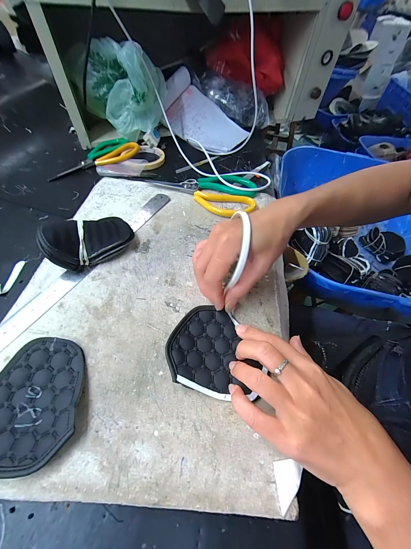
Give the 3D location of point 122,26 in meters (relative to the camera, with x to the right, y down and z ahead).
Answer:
(-0.144, -0.432, 0.382)

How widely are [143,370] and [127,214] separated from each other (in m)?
0.237

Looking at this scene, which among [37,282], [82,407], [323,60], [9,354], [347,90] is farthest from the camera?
[347,90]

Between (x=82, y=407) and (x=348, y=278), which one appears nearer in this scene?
(x=82, y=407)

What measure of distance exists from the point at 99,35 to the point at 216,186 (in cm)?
36.5

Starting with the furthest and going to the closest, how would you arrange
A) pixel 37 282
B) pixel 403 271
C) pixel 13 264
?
pixel 403 271 → pixel 13 264 → pixel 37 282

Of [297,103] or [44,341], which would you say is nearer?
[44,341]

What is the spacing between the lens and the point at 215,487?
165mm

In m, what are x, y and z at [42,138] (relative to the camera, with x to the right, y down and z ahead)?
(-0.379, -0.314, 0.509)

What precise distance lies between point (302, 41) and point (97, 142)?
53.3 centimetres

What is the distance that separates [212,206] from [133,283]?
6.95 inches

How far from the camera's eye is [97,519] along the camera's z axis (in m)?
0.171

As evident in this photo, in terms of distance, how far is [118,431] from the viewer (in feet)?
0.598

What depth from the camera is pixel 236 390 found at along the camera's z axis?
193 mm

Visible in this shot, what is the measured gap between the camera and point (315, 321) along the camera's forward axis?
40.4cm

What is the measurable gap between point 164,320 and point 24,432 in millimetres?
142

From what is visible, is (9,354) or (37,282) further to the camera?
(37,282)

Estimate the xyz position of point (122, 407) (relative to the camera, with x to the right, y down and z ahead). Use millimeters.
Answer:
(-73, 117, 193)

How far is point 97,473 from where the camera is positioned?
0.544 ft

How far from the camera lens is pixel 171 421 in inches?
7.42

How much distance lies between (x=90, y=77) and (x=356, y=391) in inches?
28.54

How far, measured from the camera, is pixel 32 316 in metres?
0.236

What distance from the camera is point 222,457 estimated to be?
0.176 metres
